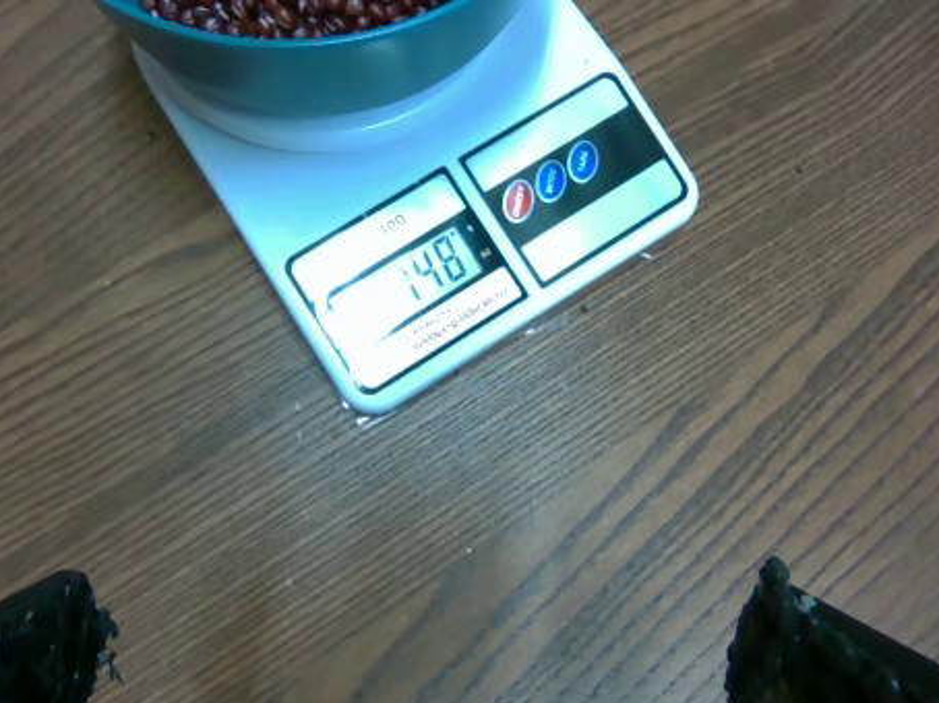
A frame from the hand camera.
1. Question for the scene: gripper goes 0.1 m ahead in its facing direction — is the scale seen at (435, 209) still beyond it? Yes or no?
yes
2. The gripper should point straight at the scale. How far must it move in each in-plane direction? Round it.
For the TCP to aim directly at the scale, the required in-plane correction is 0.00 m right and 0.02 m up.
